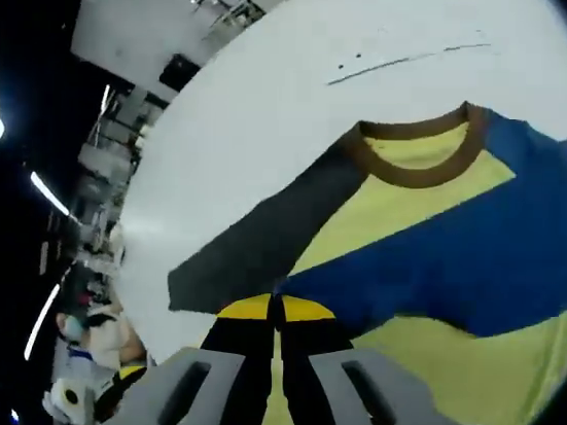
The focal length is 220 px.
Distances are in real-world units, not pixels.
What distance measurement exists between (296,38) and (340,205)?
402mm

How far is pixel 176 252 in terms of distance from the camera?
0.429 m

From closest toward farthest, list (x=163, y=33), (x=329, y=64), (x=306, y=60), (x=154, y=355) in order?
1. (x=329, y=64)
2. (x=306, y=60)
3. (x=154, y=355)
4. (x=163, y=33)

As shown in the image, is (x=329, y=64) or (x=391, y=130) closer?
(x=391, y=130)

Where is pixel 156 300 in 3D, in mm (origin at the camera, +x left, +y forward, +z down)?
(323, 461, 234)

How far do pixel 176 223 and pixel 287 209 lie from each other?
33.2 centimetres

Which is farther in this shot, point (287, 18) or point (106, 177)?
point (106, 177)

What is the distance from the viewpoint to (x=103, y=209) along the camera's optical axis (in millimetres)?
3872

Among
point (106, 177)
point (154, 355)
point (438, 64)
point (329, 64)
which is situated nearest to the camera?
point (438, 64)

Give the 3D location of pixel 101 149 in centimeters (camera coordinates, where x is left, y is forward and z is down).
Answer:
(440.3, 374.1, -146.1)

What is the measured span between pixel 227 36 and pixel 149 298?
114.25 inches

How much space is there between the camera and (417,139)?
0.546 ft

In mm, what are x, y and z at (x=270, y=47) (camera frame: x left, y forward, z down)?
(30, 427, -407)

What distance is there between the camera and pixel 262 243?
264 mm

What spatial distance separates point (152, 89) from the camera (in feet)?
7.628

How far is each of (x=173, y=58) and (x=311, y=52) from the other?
246.6 cm

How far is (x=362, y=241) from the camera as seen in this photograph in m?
0.184

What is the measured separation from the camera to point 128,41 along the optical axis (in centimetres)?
150.3

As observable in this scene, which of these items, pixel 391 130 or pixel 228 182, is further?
pixel 228 182

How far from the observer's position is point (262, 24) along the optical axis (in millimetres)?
540

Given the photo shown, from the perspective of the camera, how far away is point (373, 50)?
0.226m

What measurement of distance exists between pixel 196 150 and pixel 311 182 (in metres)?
0.385

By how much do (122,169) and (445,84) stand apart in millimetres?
5890
